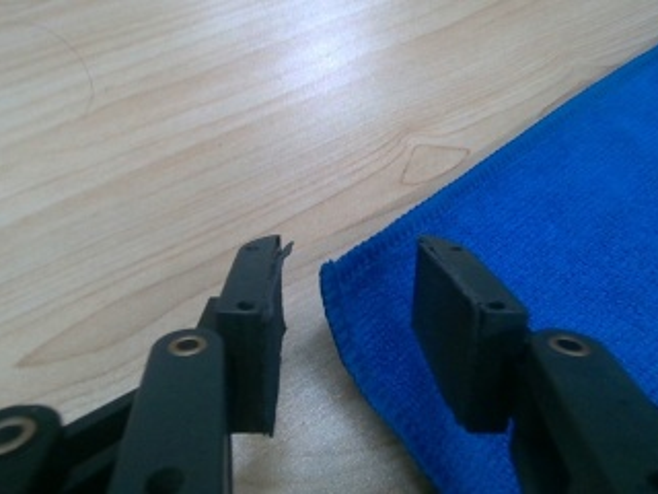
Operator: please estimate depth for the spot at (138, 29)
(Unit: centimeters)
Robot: 18.9cm
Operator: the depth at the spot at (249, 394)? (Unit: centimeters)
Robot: 7.3cm
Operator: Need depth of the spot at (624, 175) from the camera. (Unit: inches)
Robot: 6.4in
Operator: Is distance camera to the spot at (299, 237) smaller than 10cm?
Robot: No
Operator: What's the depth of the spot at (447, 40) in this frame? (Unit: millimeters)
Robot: 201mm
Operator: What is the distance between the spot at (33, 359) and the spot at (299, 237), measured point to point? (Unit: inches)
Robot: 3.2in
